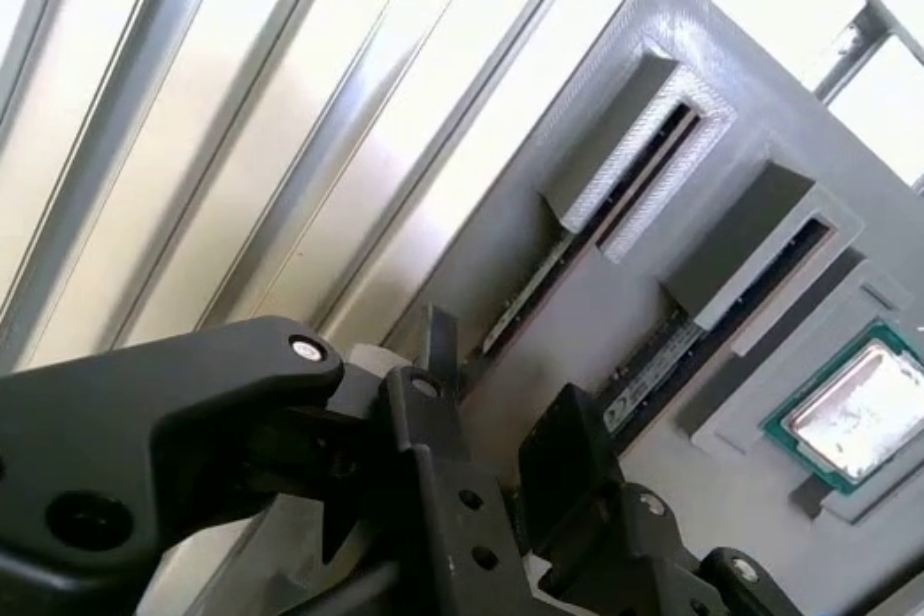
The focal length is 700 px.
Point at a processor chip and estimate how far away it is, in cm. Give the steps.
Pixel: (875, 397)
Edge pixels: (805, 464), (919, 361)
Span in pixels = √((919 - 805)² + (464 - 361)²) = 154 px
Real span ≈ 3.6 cm
Depth = focal length · real span / span in pixels = 700 · 3.6 / 154 = 16.4 cm
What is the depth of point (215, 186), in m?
0.155
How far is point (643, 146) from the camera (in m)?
0.128
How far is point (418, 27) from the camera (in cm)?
14.2
